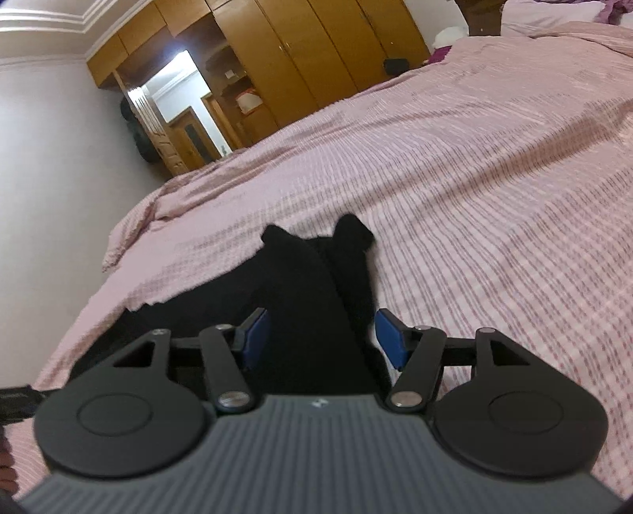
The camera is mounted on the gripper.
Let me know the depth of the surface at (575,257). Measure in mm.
141 millimeters

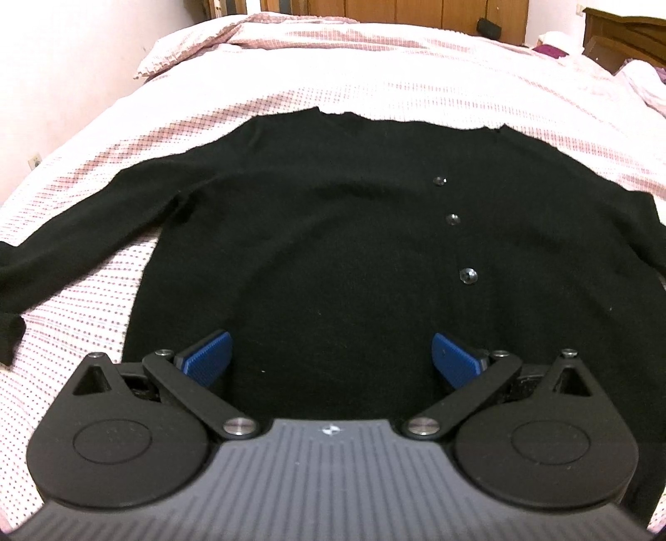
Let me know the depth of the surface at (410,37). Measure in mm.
767 millimeters

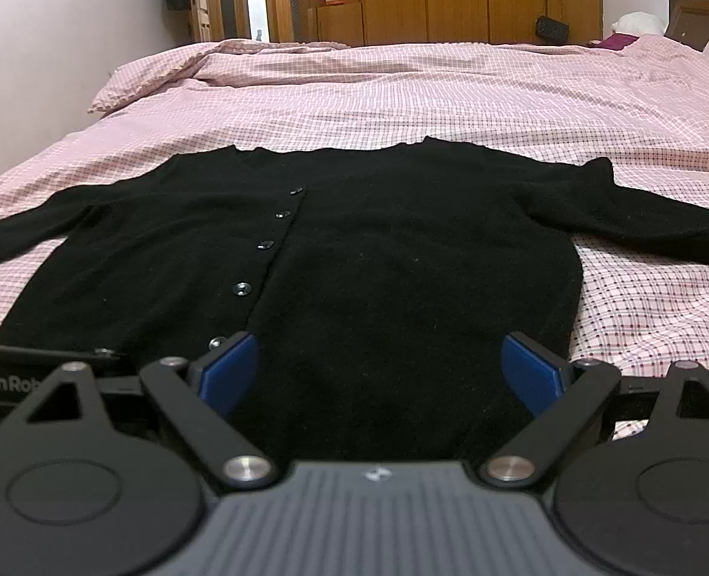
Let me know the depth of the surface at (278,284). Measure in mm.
306 millimeters

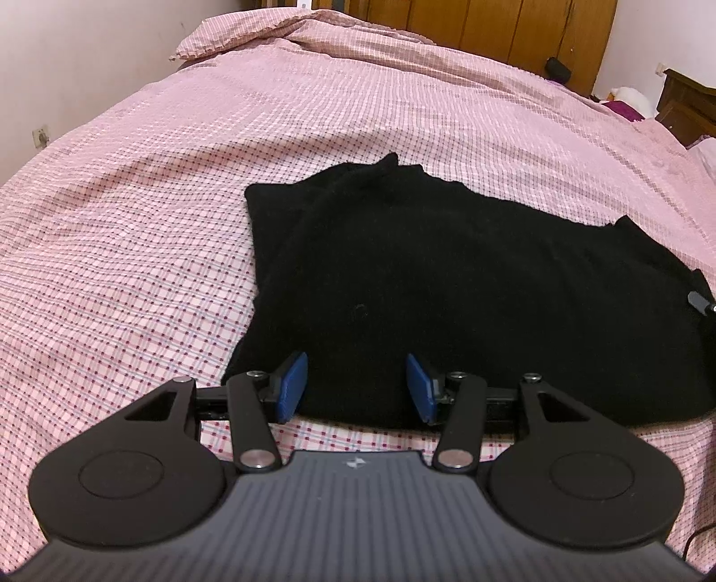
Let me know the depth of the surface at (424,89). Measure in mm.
583 millimeters

